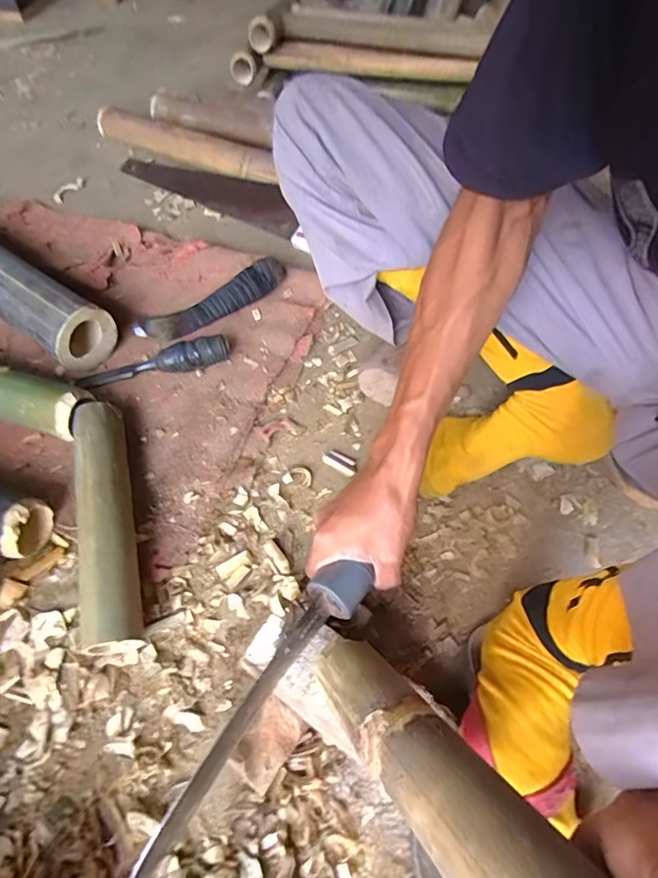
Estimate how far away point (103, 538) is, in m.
0.46
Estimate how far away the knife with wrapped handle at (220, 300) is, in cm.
67.1
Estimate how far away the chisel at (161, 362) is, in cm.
60.7
